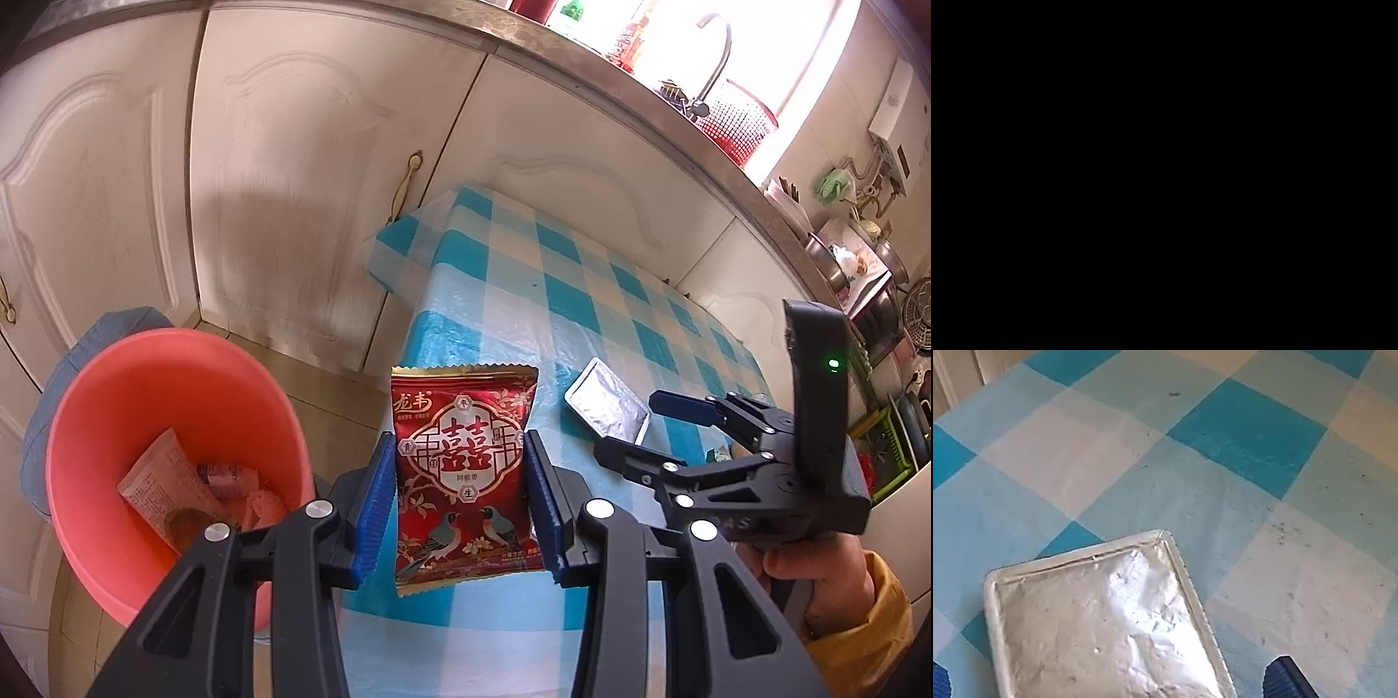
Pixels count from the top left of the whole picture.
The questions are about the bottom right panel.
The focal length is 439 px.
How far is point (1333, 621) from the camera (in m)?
0.13
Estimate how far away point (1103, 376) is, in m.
0.20
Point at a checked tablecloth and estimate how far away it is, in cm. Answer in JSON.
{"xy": [1357, 475], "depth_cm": 16.6}
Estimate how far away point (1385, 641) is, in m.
0.13
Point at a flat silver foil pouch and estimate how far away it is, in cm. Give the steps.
Position in the image: (1108, 646)
Endpoints: (995, 675), (1208, 622)
Size in pixels = sqrt((1208 - 995)^2 + (675 - 622)^2) = 219 px
True size: about 6.3 cm
Distance = focal length * true size / size in pixels = 439 * 6.3 / 219 = 12.6 cm
